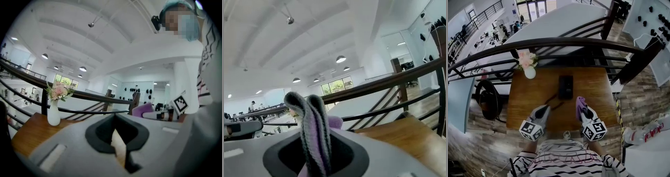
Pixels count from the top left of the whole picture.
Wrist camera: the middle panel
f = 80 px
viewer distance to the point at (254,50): 2.48 metres
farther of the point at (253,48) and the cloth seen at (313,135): the point at (253,48)
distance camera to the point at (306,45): 3.99 metres
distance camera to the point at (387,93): 1.95 metres
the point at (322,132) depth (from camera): 0.08 metres
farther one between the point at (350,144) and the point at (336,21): the point at (336,21)
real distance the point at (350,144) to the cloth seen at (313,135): 0.04 metres
